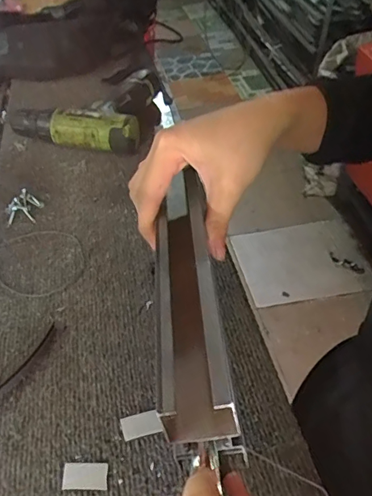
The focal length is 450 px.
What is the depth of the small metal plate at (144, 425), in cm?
33.1
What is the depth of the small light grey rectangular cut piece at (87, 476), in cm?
30.8
